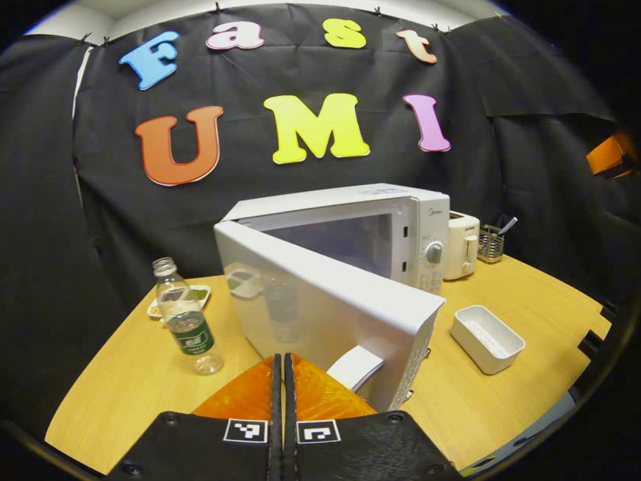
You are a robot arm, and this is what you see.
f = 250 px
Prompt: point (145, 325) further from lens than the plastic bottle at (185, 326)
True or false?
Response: True.

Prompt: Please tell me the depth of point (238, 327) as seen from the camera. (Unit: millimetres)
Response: 432 mm.

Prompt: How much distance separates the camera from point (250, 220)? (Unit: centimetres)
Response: 34.7 cm.

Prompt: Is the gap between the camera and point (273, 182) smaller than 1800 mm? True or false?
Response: True.

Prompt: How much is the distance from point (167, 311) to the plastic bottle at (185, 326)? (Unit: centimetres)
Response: 3.5 cm.

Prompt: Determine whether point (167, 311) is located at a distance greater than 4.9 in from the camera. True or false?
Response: True.

